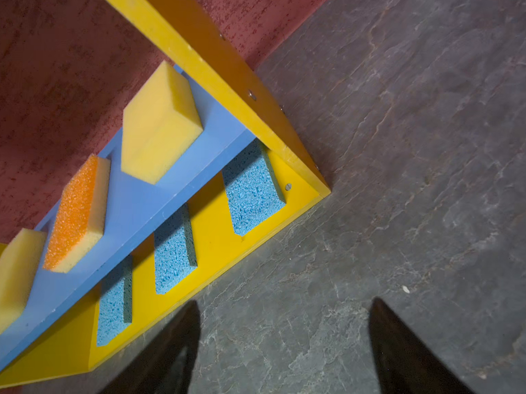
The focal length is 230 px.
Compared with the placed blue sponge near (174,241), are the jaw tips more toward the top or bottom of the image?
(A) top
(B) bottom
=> (B) bottom
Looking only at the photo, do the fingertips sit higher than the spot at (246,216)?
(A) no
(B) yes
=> (A) no
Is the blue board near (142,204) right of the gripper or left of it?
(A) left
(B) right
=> (A) left
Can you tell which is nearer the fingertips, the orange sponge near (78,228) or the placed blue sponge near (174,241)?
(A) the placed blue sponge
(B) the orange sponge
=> (B) the orange sponge
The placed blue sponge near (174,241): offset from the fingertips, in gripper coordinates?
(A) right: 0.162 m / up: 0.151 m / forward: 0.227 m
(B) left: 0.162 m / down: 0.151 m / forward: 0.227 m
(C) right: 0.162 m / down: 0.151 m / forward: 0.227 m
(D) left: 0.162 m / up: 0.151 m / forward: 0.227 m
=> (B) left: 0.162 m / down: 0.151 m / forward: 0.227 m
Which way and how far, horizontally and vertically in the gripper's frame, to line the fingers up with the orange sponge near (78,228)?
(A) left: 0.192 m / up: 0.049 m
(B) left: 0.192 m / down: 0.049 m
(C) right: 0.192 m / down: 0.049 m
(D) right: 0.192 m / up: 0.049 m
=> (B) left: 0.192 m / down: 0.049 m
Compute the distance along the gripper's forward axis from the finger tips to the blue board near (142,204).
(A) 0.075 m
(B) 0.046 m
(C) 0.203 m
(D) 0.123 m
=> (D) 0.123 m
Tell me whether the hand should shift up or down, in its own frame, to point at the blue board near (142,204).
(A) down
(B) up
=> (A) down
